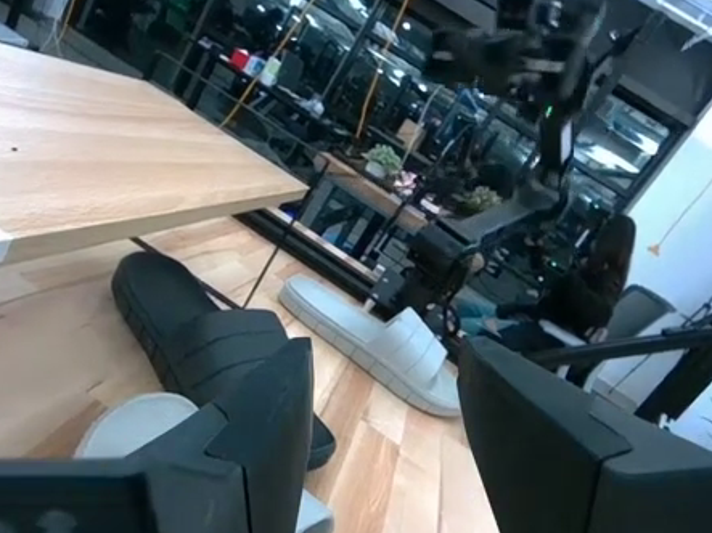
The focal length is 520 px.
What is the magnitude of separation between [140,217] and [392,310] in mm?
558

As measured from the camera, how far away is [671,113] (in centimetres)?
488.9

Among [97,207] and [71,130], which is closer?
[97,207]

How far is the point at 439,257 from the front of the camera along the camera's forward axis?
73.0cm

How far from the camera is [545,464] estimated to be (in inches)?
2.78

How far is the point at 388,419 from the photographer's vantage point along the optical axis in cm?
51.3

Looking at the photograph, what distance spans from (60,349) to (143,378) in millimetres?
59

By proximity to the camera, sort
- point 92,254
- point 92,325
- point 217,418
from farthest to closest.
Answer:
point 92,254 → point 92,325 → point 217,418

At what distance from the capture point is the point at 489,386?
0.291ft

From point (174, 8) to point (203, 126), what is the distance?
5003 mm

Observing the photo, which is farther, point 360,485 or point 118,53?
point 118,53

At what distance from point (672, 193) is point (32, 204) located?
557.6 centimetres

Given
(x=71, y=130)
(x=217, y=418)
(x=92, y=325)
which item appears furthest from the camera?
(x=92, y=325)

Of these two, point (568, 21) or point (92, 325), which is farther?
point (568, 21)

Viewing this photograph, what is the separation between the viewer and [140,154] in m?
0.31

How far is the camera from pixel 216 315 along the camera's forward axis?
1.237 feet

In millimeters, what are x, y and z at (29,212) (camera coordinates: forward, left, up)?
(184, 119, 20)

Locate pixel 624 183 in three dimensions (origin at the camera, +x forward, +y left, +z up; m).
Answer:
(5.044, -2.549, 0.788)

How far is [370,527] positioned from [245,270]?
0.35m

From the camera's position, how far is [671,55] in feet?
15.86

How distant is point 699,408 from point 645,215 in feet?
15.67

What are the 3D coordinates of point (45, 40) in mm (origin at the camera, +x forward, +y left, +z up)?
(4158, 2565, 1864)

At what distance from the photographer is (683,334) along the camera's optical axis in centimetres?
72.3
